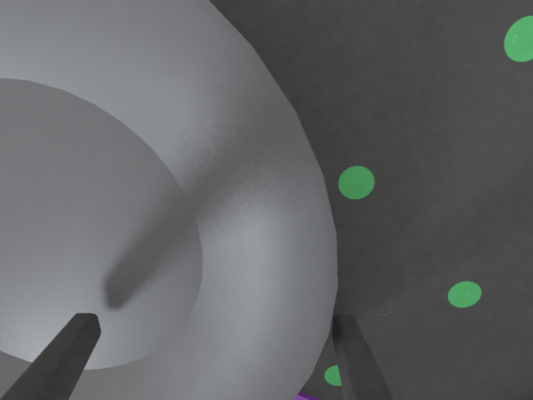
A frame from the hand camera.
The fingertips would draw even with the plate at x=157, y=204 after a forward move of 0.5 cm.
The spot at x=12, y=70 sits 9.1 cm from the gripper's fingertips.
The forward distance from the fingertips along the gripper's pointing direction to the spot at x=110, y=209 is 0.6 cm.
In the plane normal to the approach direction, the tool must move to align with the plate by 1.5 cm left and 4.1 cm up.
